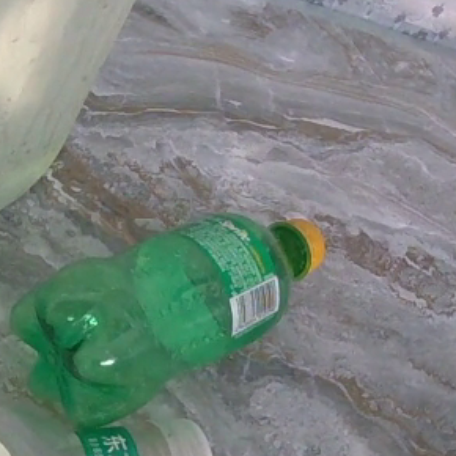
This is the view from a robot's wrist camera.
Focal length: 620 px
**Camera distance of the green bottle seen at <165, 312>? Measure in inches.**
The green bottle seen at <165, 312> sits about 9.3in away.

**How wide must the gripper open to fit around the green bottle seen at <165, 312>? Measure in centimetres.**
Probably around 5.5cm.

